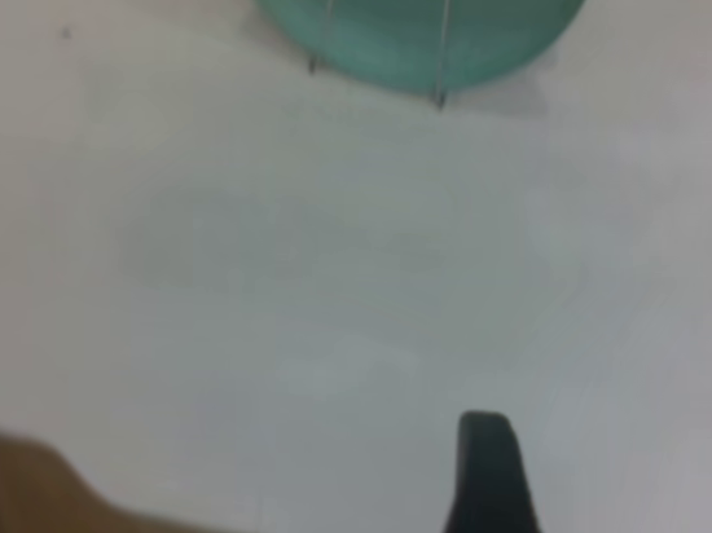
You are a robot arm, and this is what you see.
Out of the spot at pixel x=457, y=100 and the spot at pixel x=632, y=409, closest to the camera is the spot at pixel x=632, y=409.
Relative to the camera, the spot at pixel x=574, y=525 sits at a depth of 0.41 metres.
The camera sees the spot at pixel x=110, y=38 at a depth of 0.50 metres.
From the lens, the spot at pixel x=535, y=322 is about 0.45 metres away.
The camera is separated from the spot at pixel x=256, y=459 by 0.41 metres.
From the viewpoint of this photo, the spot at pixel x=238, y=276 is 0.45 metres away.
